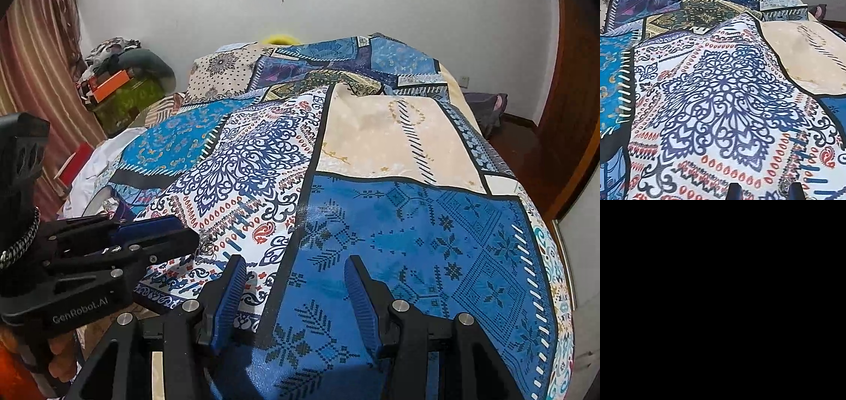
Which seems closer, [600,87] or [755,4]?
[600,87]

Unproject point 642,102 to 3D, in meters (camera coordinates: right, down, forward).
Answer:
(-0.082, 0.000, 0.219)

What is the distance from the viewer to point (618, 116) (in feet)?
0.706

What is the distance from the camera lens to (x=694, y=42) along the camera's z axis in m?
0.277

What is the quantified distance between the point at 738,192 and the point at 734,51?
149mm

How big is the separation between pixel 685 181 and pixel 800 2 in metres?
0.624

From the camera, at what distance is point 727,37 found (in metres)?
0.248

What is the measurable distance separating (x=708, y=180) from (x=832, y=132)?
0.334 feet

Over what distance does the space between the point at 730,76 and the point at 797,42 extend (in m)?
0.161

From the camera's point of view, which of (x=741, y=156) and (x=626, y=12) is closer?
(x=741, y=156)

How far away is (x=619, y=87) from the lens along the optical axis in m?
0.234

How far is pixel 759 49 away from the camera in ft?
0.747

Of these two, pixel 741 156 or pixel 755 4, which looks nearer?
pixel 741 156

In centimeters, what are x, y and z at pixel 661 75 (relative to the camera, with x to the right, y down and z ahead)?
(-6.9, -2.8, 24.6)

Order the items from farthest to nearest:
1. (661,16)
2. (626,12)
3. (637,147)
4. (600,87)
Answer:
1. (626,12)
2. (661,16)
3. (600,87)
4. (637,147)

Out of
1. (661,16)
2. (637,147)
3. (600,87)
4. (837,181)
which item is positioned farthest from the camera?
(661,16)

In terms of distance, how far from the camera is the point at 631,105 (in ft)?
0.738

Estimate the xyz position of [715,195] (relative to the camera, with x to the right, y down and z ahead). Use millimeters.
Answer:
(-6, 55, 123)

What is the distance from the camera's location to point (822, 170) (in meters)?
0.135

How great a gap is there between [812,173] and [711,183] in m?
0.067

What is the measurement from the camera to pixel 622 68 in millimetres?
251

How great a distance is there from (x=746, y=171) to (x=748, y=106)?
53 millimetres

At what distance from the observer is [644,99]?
220 millimetres
